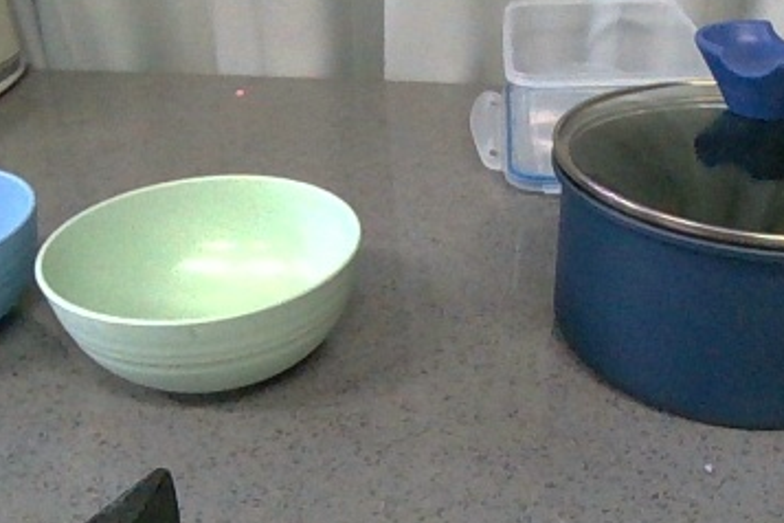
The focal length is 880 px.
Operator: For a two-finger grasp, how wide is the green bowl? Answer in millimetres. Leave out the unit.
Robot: 124
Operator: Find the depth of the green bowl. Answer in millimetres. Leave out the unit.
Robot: 424
